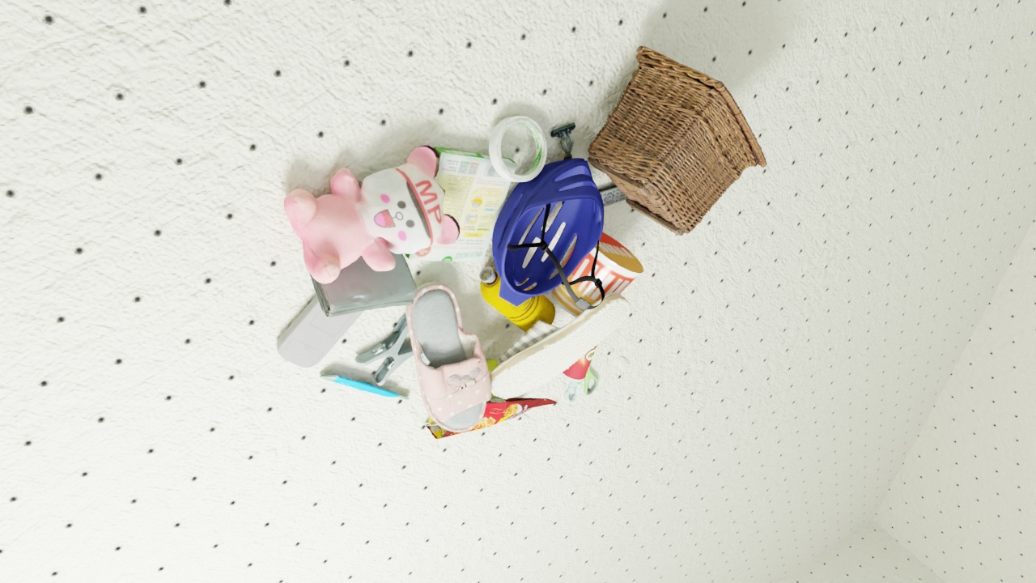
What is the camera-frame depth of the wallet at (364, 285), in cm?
101.0
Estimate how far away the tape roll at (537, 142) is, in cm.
106.3
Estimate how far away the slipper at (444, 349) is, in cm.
116.1
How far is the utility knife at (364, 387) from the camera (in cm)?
118.4
